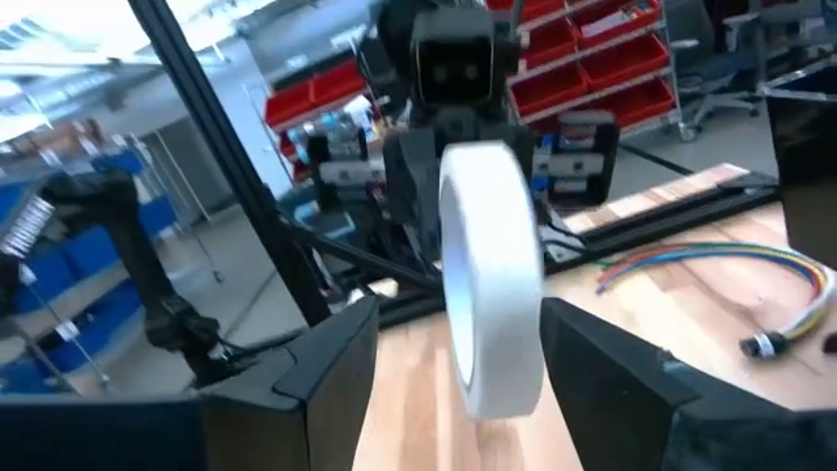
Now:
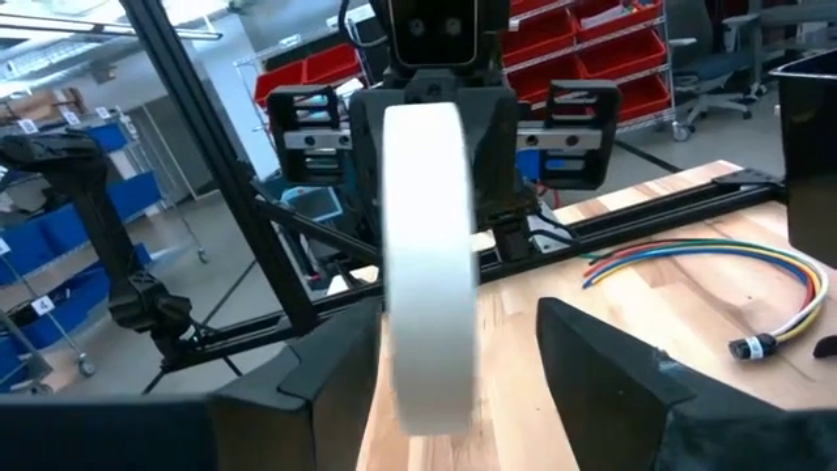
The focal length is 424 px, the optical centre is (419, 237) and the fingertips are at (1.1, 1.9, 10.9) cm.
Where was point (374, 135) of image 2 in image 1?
[412, 170]
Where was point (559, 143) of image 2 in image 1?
[567, 168]
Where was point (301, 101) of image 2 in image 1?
[332, 136]
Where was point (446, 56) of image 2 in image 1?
[464, 95]
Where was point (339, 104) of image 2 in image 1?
[366, 136]
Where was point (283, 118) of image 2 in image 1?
[318, 153]
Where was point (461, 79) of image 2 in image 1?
[480, 115]
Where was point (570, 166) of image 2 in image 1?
[577, 186]
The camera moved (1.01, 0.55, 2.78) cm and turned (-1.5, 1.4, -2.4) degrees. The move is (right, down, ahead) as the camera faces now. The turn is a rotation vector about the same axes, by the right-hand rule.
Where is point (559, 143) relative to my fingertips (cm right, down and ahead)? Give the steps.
Match in image 1: (567, 168)
Lens distortion: small
Corrected for the turn = (567, 168) rotated by (1.5, -1.4, 2.4) degrees = (559, 163)
Shift in y = 163 - 143 = 20 px
Pixels from centre = 163 - 237 = -74 px
Depth = (focal length * move down - pixels from centre * move ahead) / shift = (424 * 0.55 - (-74) * 2.78) / 20 = (233.2 - (-205.72)) / 20 = 438.92 / 20 = 21.9 cm
Right of the camera = (x - centre x) * depth / focal length = (559 - 419) * 21.9 / 424 = 7.2 cm
Down from the camera = (y - centre y) * depth / focal length = (143 - 237) * 21.9 / 424 = -4.9 cm
Offset = (right, down, depth) - fingertips = (7.2, -4.9, 21.9) - (1.1, 1.9, 10.9) = (6.1, -6.8, 11.0) cm
Is that point where the fingertips would close? no
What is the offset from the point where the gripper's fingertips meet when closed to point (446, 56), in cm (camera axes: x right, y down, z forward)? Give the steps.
Match in image 1: (464, 95)
Lens distortion: small
Corrected for the turn = (464, 95) rotated by (1.5, -1.4, 2.4) degrees = (460, 85)
Shift in y = 85 - 56 = 29 px
Pixels from centre = 85 - 237 = -152 px
Depth = (focal length * move down - pixels from centre * move ahead) / shift = (424 * 0.55 - (-152) * 2.78) / 29 = (233.2 - (-422.56)) / 29 = 655.76 / 29 = 22.6 cm
Right of the camera = (x - centre x) * depth / focal length = (446 - 419) * 22.6 / 424 = 1.4 cm
Down from the camera = (y - centre y) * depth / focal length = (56 - 237) * 22.6 / 424 = -9.6 cm
Offset = (right, down, depth) - fingertips = (1.4, -9.6, 22.6) - (1.1, 1.9, 10.9) = (0.3, -11.5, 11.7) cm
Is that point where the fingertips would close? no
